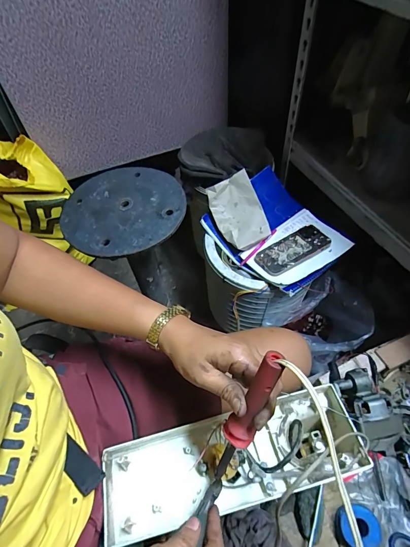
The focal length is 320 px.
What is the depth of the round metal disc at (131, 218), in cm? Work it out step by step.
Edge pixels: (61, 212), (186, 212)
Physical span ≈ 21.7 cm
Span in pixels = 186 - 61 = 125 px
Distance from the camera = focal length * physical span / span in pixels = 320 * 21.7 / 125 = 55.6 cm
